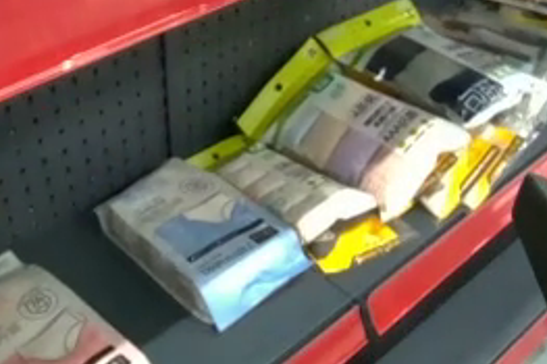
Query: The blue-and-white pack at pixel 211,244 less wide than 0.07 metres? (yes/no)
Result: No.
Query: What's the z-distance of the blue-and-white pack at pixel 211,244 from the camera?
Result: 0.671 metres.
